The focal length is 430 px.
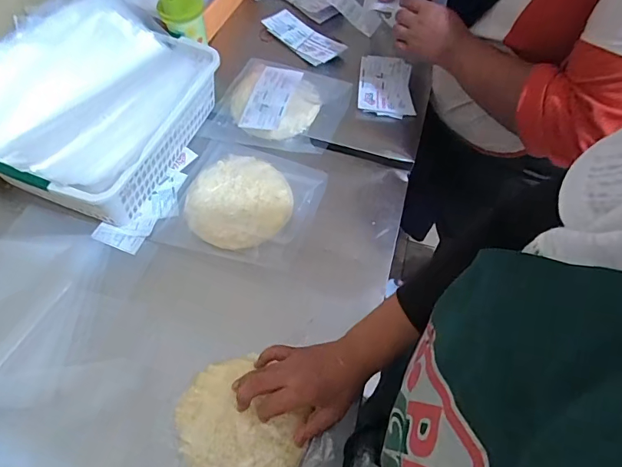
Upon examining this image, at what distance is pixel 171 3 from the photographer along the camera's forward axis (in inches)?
25.25

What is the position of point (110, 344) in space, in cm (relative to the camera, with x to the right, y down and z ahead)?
(-24.1, 13.4, 52.0)

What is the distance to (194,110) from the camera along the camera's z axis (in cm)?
65.1

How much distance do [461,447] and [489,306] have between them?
0.266 feet

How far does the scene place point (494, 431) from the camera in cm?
20.5

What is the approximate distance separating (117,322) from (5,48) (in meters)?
0.408

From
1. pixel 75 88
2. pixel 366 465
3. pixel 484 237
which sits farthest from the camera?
pixel 75 88

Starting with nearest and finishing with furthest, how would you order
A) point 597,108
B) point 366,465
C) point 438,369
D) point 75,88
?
point 438,369 < point 366,465 < point 597,108 < point 75,88

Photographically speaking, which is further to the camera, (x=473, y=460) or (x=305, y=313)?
(x=305, y=313)

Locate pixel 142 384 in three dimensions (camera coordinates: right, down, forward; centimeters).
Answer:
(-19.9, 17.8, 50.9)

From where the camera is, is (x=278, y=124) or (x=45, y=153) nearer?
(x=45, y=153)

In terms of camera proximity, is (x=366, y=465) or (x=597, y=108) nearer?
(x=366, y=465)

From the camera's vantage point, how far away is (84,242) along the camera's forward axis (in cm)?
60.0

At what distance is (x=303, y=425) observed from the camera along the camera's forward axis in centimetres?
45.6

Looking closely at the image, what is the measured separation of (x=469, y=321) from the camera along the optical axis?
0.266m

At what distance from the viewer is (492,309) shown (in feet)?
0.826

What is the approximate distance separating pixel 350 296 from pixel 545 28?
44.1cm

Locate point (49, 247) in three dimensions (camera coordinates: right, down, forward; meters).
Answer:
(-0.361, 0.020, 0.595)

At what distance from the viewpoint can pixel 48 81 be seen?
64.2 centimetres

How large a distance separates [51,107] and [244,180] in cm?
30.9

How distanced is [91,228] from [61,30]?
304 mm

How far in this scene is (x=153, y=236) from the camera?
0.608 metres

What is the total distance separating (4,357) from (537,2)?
794 millimetres
